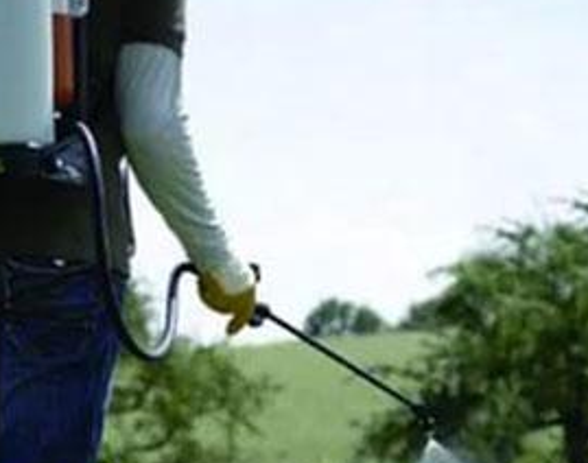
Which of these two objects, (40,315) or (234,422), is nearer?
(40,315)

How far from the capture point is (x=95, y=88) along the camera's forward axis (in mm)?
4558

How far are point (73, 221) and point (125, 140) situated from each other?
21 cm

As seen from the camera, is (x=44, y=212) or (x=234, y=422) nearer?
(x=44, y=212)

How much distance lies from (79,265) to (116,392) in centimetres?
1009

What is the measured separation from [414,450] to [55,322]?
11794 millimetres

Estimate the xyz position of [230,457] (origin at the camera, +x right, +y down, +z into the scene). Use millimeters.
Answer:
(-399, 1424, 14257)

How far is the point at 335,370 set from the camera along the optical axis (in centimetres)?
3237

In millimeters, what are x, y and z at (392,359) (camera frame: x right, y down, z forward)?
(1221, 1588, 28108)

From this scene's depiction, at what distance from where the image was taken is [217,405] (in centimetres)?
1438

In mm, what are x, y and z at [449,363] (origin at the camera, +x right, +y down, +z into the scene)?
(1110, 946, 16179)

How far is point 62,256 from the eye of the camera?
4.38 meters

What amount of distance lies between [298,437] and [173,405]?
10041 millimetres

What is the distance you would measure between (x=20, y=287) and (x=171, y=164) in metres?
0.38

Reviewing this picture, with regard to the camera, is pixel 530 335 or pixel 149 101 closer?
pixel 149 101

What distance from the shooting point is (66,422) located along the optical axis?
171 inches

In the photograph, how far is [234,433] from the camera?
47.0ft

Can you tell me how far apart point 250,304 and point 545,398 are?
1131 centimetres

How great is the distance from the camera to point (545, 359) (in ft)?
52.4

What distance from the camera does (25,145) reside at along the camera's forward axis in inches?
169

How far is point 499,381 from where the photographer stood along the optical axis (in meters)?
15.8
